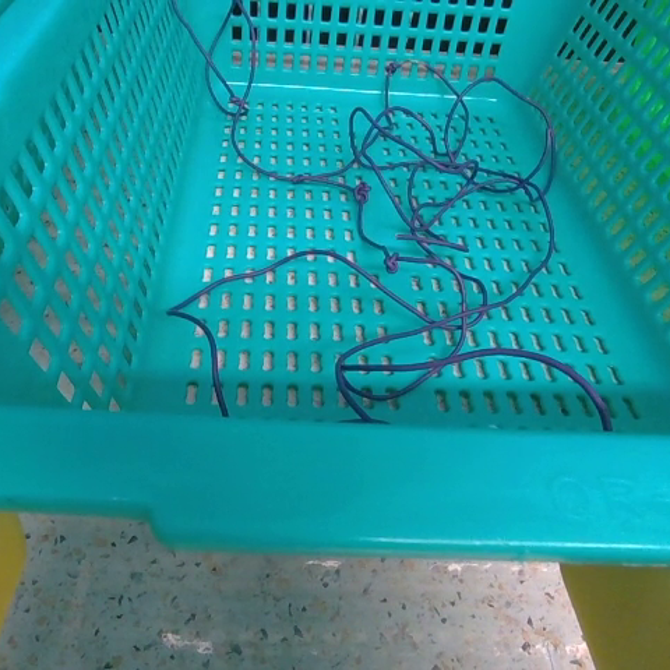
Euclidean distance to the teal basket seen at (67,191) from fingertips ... 115 millimeters
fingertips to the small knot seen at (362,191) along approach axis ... 206 millimeters
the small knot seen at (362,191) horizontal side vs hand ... right
